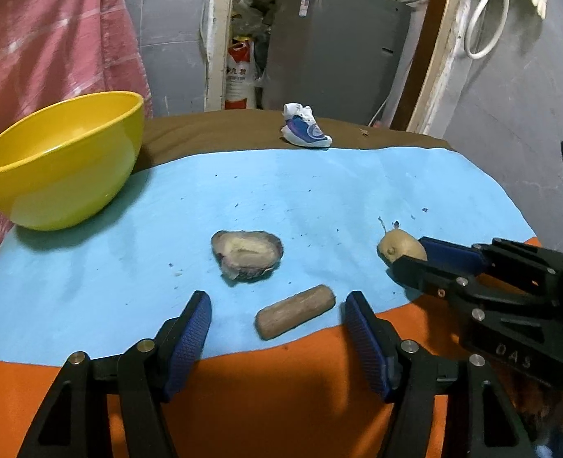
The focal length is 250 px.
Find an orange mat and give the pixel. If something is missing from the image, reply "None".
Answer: (x=274, y=405)
